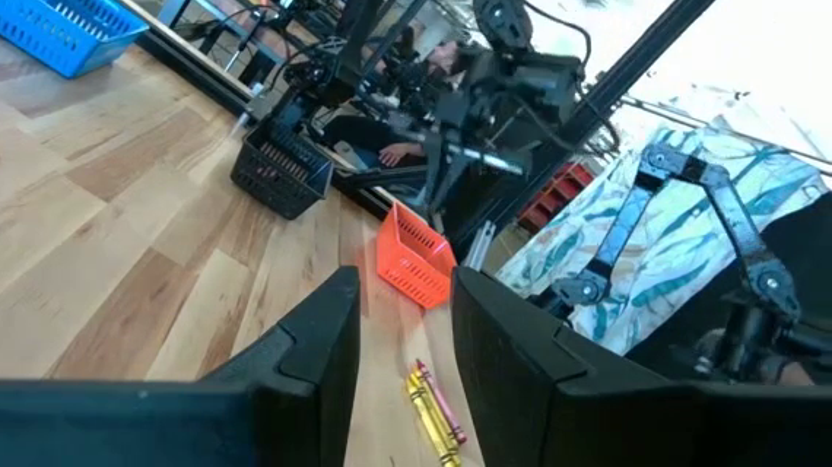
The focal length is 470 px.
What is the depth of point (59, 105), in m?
0.426
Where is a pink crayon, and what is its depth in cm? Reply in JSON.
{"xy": [421, 367], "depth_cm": 48.4}
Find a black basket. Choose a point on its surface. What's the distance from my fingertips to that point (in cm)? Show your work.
Where the fingertips would meet: pixel (412, 290), depth ≈ 11.0 cm
Black basket: pixel (282, 170), depth ≈ 52.7 cm
Forward = object depth − fingertip depth = 52.7 − 11.0 = 41.7 cm
Right of the fingertips ≈ -10.6 cm
Down from the fingertips ≈ -6.1 cm
Distance = √(forward² + right² + down²) = √(41.7² + (-10.6)² + (-6.1)²) = 43.5 cm
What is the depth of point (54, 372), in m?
0.241
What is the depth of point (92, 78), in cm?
50.8
